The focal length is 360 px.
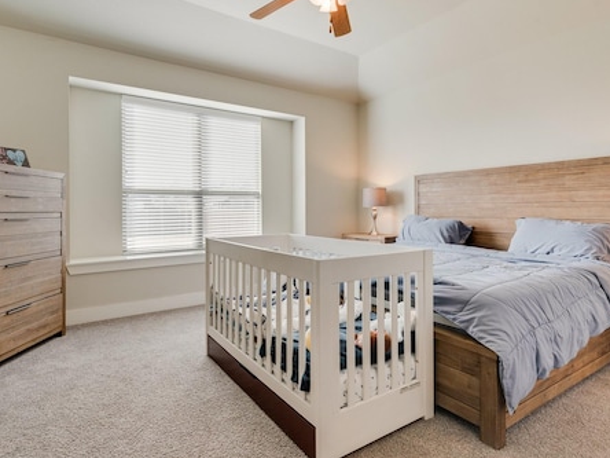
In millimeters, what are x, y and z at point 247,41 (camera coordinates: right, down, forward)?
(-562, -1806, 3273)

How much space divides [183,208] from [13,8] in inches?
86.1

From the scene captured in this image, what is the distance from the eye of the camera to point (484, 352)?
5.28 feet

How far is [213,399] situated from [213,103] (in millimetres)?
2922

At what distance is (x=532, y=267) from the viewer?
2412mm

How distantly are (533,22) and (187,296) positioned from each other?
399 cm

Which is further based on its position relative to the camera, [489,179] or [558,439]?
[489,179]

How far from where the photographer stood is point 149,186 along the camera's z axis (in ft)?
11.6

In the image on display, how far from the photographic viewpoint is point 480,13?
3021 millimetres

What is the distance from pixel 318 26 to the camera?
10.5 feet

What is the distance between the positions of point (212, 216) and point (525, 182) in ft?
10.3

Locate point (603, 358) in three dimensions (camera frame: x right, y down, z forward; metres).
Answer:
(1.81, 0.78, 2.41)

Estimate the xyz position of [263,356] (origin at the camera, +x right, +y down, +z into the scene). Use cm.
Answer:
(-22, 64, 183)

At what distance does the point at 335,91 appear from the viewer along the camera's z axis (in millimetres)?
4481

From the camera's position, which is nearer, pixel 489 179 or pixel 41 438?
pixel 41 438

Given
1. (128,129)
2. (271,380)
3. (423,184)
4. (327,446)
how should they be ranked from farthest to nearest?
(423,184) → (128,129) → (271,380) → (327,446)

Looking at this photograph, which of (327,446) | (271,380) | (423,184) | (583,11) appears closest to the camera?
(327,446)

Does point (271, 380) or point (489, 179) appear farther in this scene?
point (489, 179)

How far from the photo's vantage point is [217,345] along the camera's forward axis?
231 centimetres

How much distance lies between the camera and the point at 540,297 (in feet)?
6.12

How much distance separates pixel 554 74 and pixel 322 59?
2.13m

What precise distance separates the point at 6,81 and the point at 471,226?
4.30 m

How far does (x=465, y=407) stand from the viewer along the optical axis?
1735 millimetres
